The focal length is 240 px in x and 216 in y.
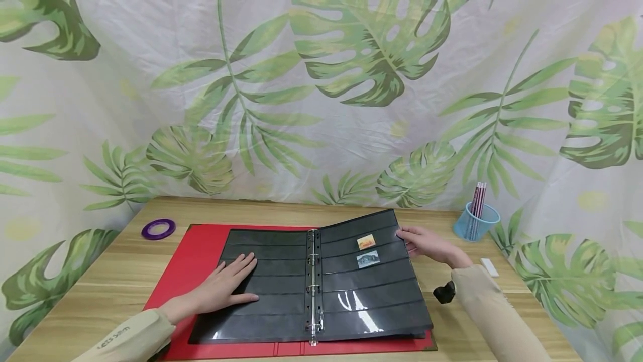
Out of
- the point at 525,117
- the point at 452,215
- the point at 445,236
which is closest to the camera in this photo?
the point at 525,117

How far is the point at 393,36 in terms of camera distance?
18.31 inches

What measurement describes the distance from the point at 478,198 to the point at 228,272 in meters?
0.68

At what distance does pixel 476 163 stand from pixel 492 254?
0.926 feet

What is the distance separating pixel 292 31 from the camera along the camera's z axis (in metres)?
0.46

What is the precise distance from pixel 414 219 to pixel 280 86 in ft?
1.88

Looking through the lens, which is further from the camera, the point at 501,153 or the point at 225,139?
the point at 501,153

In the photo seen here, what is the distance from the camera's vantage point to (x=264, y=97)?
1.723 ft

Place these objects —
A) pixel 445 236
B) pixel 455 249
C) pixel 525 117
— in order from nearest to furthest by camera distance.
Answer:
1. pixel 455 249
2. pixel 525 117
3. pixel 445 236

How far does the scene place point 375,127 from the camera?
1.939ft

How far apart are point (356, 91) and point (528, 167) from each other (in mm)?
502

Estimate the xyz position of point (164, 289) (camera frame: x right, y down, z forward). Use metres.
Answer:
(-0.344, 0.244, 0.497)

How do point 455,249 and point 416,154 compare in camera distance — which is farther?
point 416,154

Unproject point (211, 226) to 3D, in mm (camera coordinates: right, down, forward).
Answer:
(-317, 132, 638)

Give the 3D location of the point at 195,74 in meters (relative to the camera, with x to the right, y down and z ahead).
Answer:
(-0.269, -0.233, 0.477)

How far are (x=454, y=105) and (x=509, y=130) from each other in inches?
7.10

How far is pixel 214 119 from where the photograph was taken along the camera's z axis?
530mm

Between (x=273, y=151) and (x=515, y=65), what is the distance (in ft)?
1.97

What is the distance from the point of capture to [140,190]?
2.234 ft

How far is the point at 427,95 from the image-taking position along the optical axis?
539 millimetres

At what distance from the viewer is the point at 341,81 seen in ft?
1.73

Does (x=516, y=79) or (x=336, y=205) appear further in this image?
(x=336, y=205)

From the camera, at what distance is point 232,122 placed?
552mm
